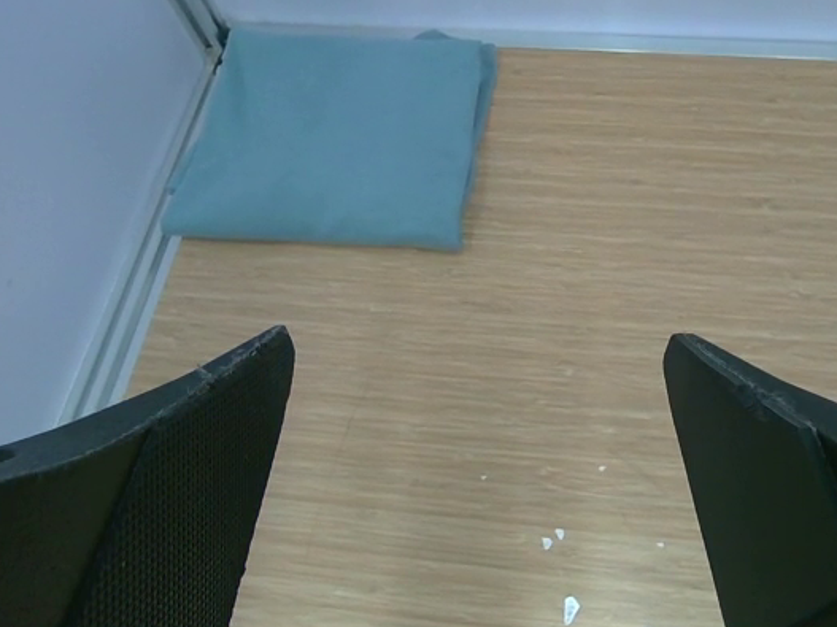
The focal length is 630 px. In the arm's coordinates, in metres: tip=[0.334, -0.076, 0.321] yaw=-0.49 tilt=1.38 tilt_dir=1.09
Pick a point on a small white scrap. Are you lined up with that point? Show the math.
Small white scrap: pixel (572, 607)
Where the gripper would land if lowered vertically: (516, 515)
Gap right in the picture: about 0.034 m
Gap up in the picture: about -0.055 m
Picture right, in the arm's axes = (cos(yaw), sin(yaw)) = (cos(-0.49), sin(-0.49)) = (0.882, -0.471)
Picture up, in the arm's axes = (-sin(yaw), cos(yaw)) = (0.471, 0.882)
Move = gap right * picture right + gap up * picture up = 0.034 * (0.882, -0.471) + (-0.055) * (0.471, 0.882) = (0.004, -0.065) m
Target = tip + move = (0.334, -0.076) + (0.004, -0.065) = (0.338, -0.141) m
Length of the move = sqrt(0.004^2 + (-0.065)^2) = 0.065 m
Lined up (within 0.02 m)? 0.065 >= 0.02, so no
